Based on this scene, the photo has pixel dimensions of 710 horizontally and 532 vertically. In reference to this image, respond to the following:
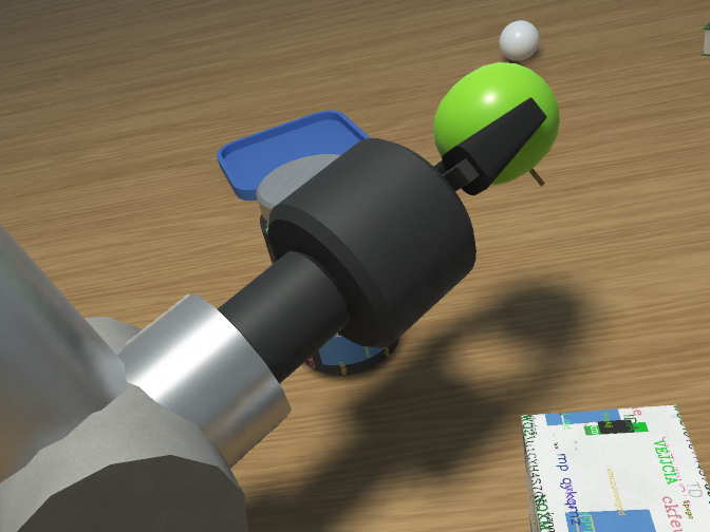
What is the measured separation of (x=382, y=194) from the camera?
0.299 metres

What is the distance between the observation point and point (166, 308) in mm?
562

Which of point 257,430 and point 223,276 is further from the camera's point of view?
point 223,276

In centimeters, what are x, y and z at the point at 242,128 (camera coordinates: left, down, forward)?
(12.9, -15.8, 82.9)

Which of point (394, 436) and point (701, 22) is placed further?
point (701, 22)

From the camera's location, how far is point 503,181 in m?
0.362

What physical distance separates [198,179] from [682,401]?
1.652ft

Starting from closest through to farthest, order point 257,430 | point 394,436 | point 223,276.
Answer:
point 257,430 → point 394,436 → point 223,276

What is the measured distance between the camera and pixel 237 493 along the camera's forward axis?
254mm

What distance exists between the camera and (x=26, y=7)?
1.693 metres

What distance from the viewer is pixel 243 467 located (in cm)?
41.7

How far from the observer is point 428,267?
0.303 metres

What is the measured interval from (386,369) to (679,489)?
8.47 inches

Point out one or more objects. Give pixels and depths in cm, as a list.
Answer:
- ball (519,40): 80.2 cm
- tray (284,147): 75.7 cm

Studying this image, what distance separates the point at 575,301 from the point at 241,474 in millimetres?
239

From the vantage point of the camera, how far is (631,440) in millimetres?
292

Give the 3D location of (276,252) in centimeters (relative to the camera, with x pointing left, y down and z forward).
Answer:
(3.7, -0.6, 34.1)

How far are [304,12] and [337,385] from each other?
86.6cm
